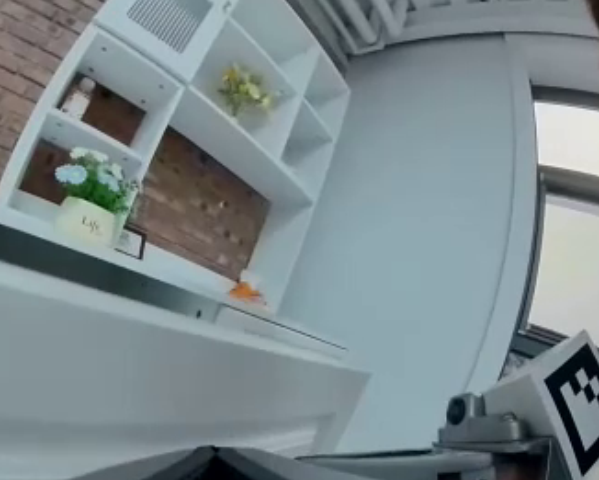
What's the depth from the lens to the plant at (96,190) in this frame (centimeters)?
44.8 centimeters

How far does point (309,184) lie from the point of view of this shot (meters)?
1.288 meters

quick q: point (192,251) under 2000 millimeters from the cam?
yes

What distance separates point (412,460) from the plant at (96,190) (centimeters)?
59.3 centimeters

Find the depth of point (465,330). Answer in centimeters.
107.6 centimeters

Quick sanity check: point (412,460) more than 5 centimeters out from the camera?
yes

